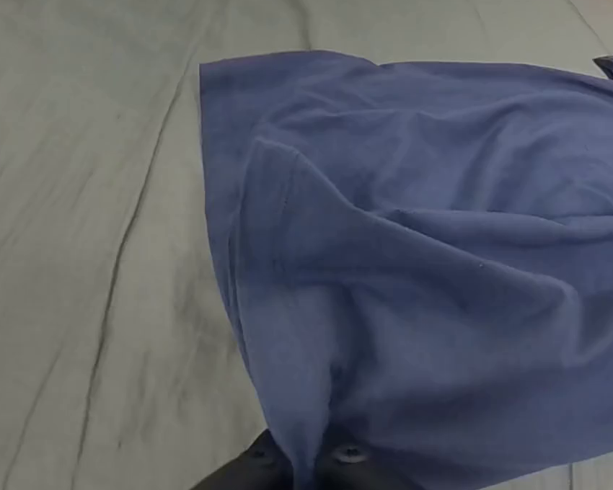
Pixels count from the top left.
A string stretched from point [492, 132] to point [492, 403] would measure 18.3 cm.
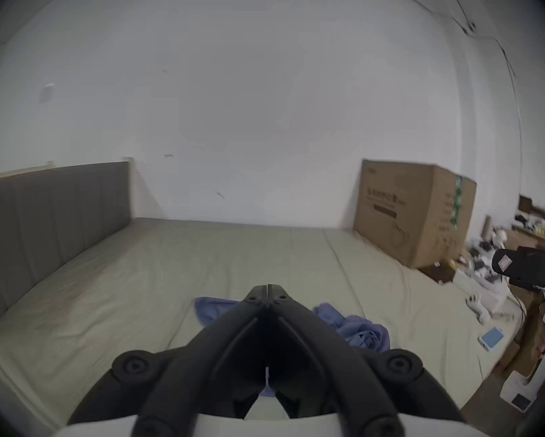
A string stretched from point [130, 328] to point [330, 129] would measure 135.3 cm.
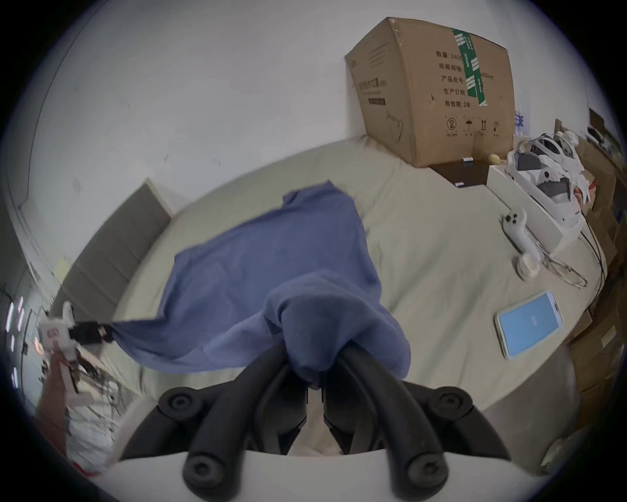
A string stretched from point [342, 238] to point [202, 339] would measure 35.9 cm.
